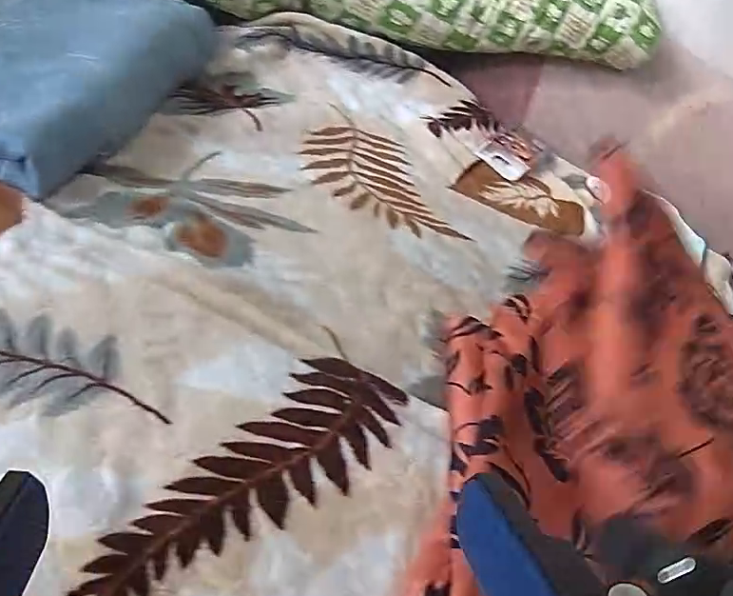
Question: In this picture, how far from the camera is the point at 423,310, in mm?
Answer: 400 mm.

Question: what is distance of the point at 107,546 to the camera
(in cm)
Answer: 20.6 cm.

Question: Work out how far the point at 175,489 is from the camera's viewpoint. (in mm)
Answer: 238 mm.

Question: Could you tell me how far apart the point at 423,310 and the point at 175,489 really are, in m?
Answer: 0.217 m.

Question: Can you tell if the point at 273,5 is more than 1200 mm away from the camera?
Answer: Nope.

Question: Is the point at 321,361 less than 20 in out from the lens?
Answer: Yep.

